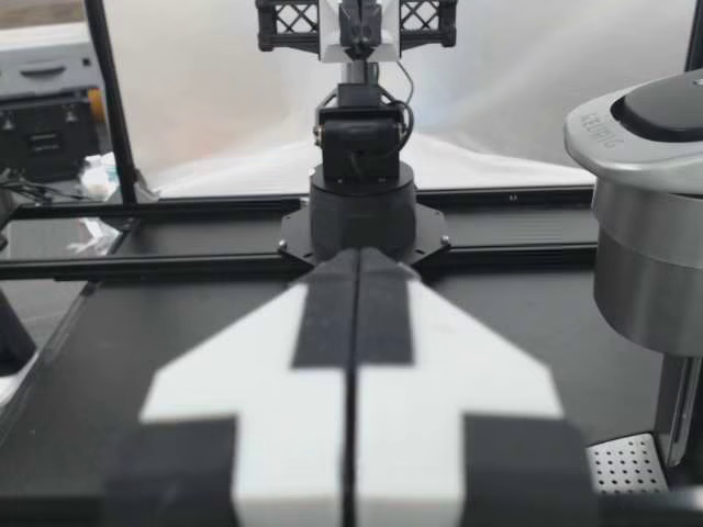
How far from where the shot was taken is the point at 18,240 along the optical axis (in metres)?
0.92

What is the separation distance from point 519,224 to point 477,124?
22.7 centimetres

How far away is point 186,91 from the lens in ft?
3.09

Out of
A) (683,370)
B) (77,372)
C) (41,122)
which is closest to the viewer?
(683,370)

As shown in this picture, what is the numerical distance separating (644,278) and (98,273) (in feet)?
2.15

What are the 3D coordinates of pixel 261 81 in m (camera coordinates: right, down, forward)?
(-0.118, -0.262, 0.953)

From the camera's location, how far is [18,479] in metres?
0.53

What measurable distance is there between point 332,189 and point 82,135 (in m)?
3.02

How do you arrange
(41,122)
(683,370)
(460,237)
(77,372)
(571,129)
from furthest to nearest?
(41,122), (460,237), (77,372), (683,370), (571,129)

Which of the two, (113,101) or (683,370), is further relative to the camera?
(113,101)

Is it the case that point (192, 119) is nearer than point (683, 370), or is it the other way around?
point (683, 370)

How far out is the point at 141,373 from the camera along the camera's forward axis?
647mm

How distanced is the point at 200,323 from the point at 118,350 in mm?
86

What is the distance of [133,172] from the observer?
0.96 m

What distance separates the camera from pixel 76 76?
11.338ft

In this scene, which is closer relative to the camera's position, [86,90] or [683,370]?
[683,370]

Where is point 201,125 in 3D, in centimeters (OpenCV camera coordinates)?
(-20.3, -20.5, 96.9)

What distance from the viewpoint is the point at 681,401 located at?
45.0 cm

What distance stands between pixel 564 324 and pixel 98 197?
2.321 feet

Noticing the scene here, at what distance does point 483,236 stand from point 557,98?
9.94 inches

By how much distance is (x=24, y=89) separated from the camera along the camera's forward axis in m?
3.44

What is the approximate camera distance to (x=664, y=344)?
1.066 feet

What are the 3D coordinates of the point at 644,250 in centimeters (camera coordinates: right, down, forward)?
(12.8, -1.0, 30.2)
